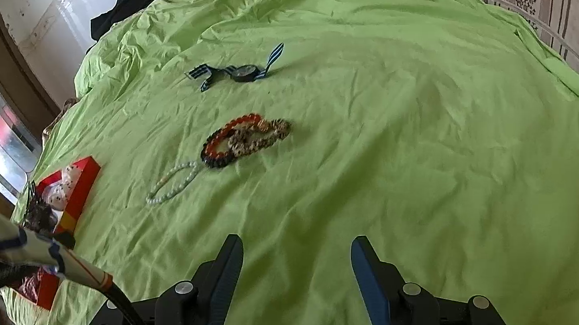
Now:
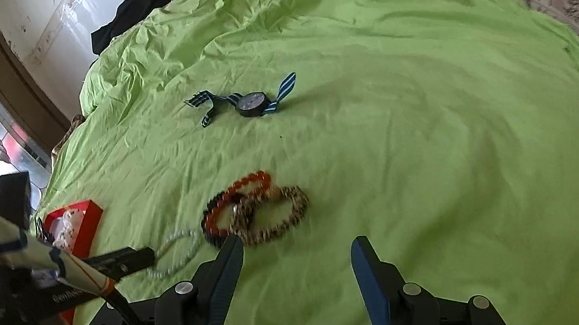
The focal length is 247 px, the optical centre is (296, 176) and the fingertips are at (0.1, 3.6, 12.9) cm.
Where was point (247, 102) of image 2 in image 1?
[240, 71]
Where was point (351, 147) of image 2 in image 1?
[325, 93]
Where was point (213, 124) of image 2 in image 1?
[211, 88]
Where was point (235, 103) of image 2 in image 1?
[231, 73]
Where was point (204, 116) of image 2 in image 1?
[204, 83]
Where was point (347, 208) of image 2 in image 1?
[321, 129]
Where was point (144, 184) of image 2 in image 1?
[145, 137]
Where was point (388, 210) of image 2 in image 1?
[353, 127]
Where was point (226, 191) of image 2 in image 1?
[224, 127]
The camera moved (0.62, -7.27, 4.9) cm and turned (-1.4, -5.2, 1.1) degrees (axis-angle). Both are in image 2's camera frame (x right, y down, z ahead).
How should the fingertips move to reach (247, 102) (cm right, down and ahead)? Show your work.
Same point in image 1: (240, 71)
Lens distortion: too large to triangulate
Depth by eye ≈ 29.6 cm
Right of the camera ≈ -6.2 cm
Down from the camera ≈ -9.3 cm
Offset = (right, down, depth) - fingertips = (-6.2, -9.3, 29.6) - (0.1, 3.6, 12.9) = (-6.3, -12.9, 16.7) cm
Is that point where the fingertips would close? no
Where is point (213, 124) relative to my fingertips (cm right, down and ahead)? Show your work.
Same point in image 1: (211, 88)
Lens distortion: too large to triangulate
Depth by eye ≈ 30.2 cm
Right of the camera ≈ -10.7 cm
Down from the camera ≈ -6.8 cm
Offset = (right, down, depth) - fingertips = (-10.7, -6.8, 30.2) - (0.1, 3.6, 12.9) = (-10.8, -10.4, 17.3) cm
Is that point where the fingertips would close? no
